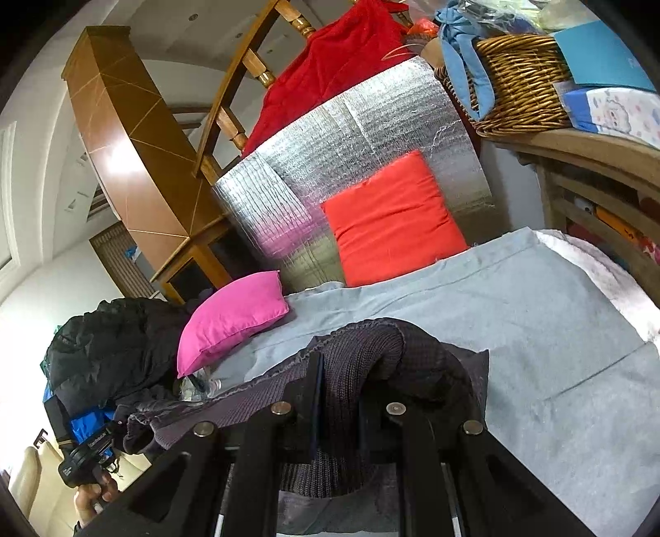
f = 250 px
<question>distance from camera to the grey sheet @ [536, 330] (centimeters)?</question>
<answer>30.1 centimetres</answer>
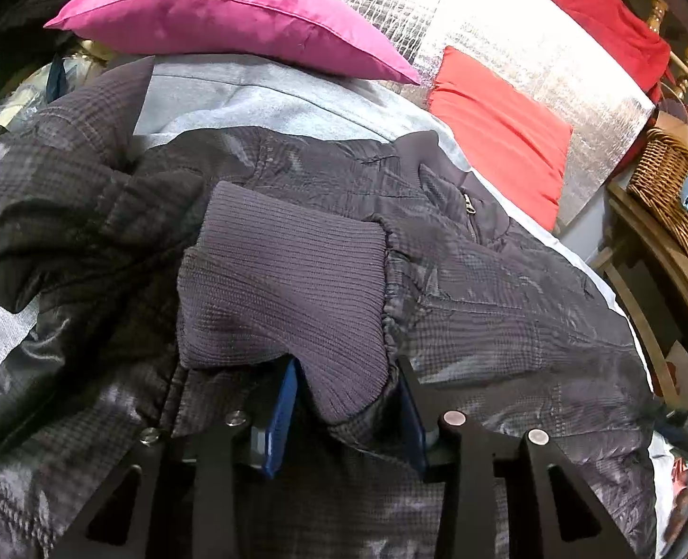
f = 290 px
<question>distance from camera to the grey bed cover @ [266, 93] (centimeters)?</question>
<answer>26.9 centimetres</answer>
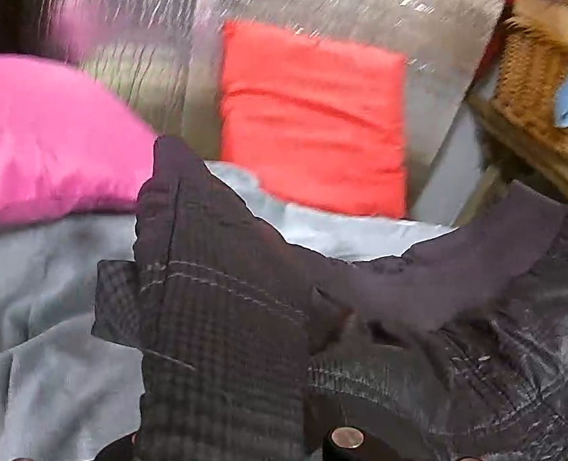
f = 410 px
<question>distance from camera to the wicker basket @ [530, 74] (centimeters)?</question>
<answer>70.0 centimetres</answer>
